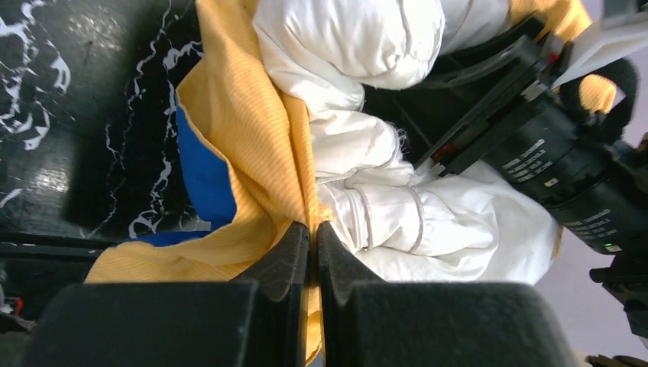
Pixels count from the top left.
Guess how far the point near (428, 229) is from the lens. around 20.8 centimetres
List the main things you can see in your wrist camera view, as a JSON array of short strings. ["yellow-orange cloth", "white fabric", "blue item", "black surface with white marbling", "black gripper fingers", "black robotic arm part with white printed text"]
Camera distance of pixel (43, 280)? around 29.0 centimetres
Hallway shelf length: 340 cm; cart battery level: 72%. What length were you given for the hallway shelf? 340 cm
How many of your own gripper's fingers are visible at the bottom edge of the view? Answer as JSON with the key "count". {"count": 2}
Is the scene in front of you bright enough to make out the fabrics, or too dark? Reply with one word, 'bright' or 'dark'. Bright
